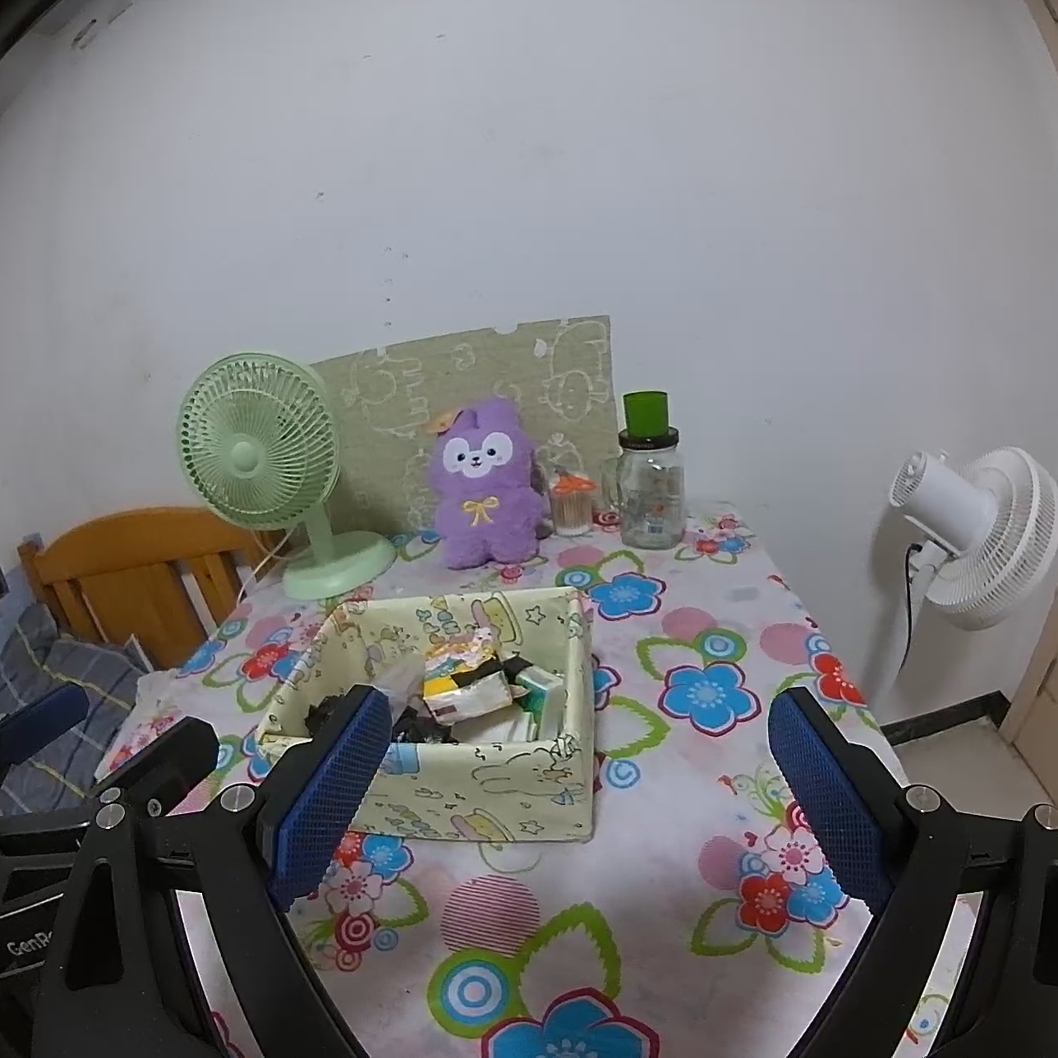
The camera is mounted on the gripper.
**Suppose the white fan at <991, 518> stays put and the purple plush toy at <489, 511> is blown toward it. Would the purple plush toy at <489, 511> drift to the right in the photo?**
Yes

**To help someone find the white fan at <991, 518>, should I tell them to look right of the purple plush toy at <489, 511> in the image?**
Yes

